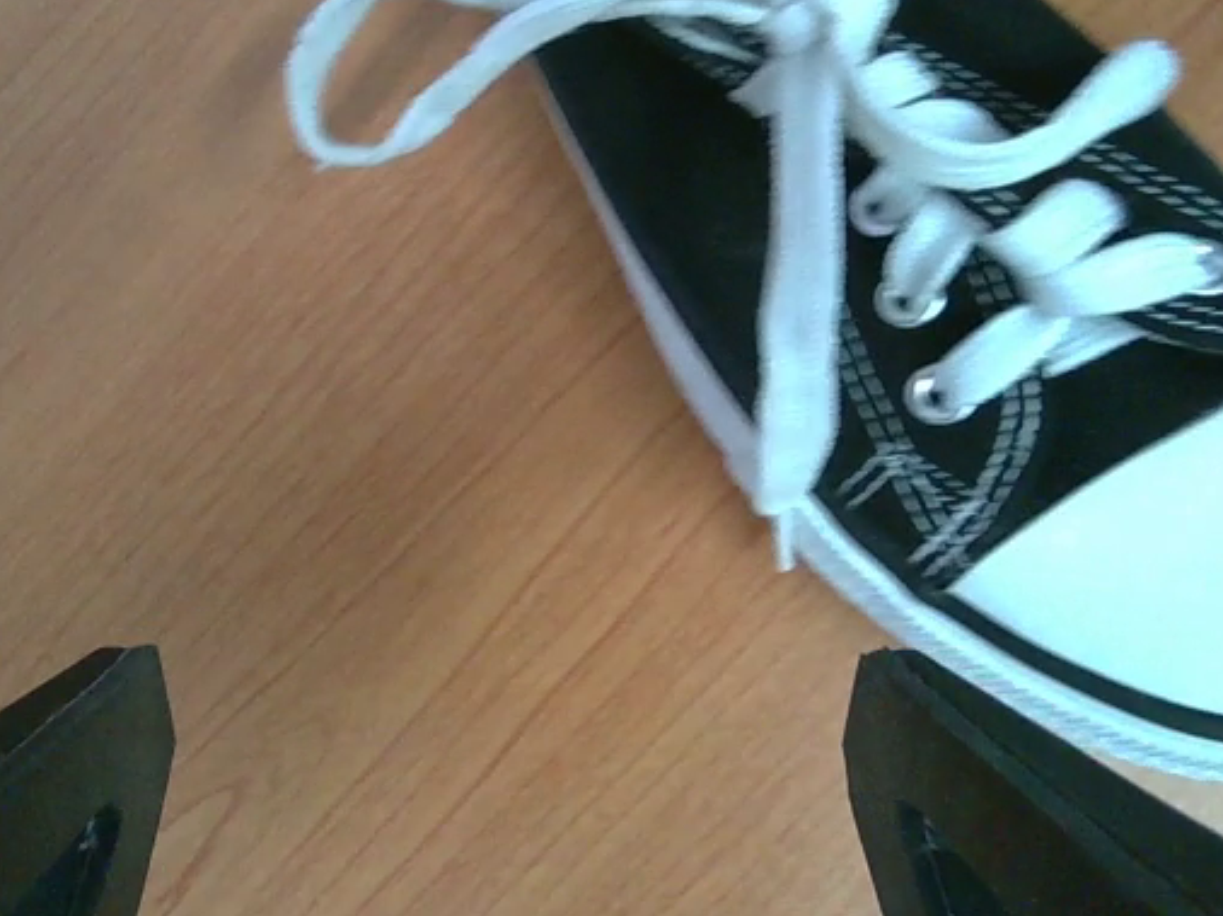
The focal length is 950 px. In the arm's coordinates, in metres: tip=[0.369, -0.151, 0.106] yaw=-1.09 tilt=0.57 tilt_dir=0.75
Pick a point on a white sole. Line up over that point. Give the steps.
White sole: at (1076, 716)
Going straight down, the gripper lands at: (589, 590)
Error right in the image ≈ 0.077 m
Error up in the image ≈ -0.014 m
Image right, in the arm's axes = (cos(yaw), sin(yaw)) = (cos(-1.09), sin(-1.09)) = (0.462, -0.887)
Image up, in the arm's axes = (-sin(yaw), cos(yaw)) = (0.887, 0.462)
Move = error right × image right + error up × image up = 0.077 × (0.462, -0.887) + (-0.014) × (0.887, 0.462) = (0.023, -0.075) m
Goal = tip + move = (0.369, -0.151) + (0.023, -0.075) = (0.392, -0.226) m
Distance to move = √(0.023² + (-0.075)²) = 0.078 m
Lined up before the move (within 0.02 m)? 0.078 ≥ 0.02, so no
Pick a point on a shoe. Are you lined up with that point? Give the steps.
Shoe: at (963, 305)
Going straight down, the gripper lands at: (589, 590)
Error right in the image ≈ 0.063 m
Error up in the image ≈ 0.049 m
Image right, in the arm's axes = (cos(yaw), sin(yaw)) = (cos(-1.09), sin(-1.09)) = (0.462, -0.887)
Image up, in the arm's axes = (-sin(yaw), cos(yaw)) = (0.887, 0.462)
Move = error right × image right + error up × image up = 0.063 × (0.462, -0.887) + 0.049 × (0.887, 0.462) = (0.073, -0.033) m
Goal = tip + move = (0.369, -0.151) + (0.073, -0.033) = (0.442, -0.184) m
Distance to move = √(0.073² + (-0.033)²) = 0.080 m
Lined up (within 0.02 m)? 0.080 ≥ 0.02, so no
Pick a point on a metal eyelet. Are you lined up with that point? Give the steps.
Metal eyelet: at (926, 397)
Going straight down, the gripper lands at: (589, 590)
Error right in the image ≈ 0.057 m
Error up in the image ≈ 0.034 m
Image right, in the arm's axes = (cos(yaw), sin(yaw)) = (cos(-1.09), sin(-1.09)) = (0.462, -0.887)
Image up, in the arm's axes = (-sin(yaw), cos(yaw)) = (0.887, 0.462)
Move = error right × image right + error up × image up = 0.057 × (0.462, -0.887) + 0.034 × (0.887, 0.462) = (0.056, -0.035) m
Goal = tip + move = (0.369, -0.151) + (0.056, -0.035) = (0.425, -0.186) m
Distance to move = √(0.056² + (-0.035)²) = 0.066 m
Lined up (within 0.02 m)? 0.066 ≥ 0.02, so no
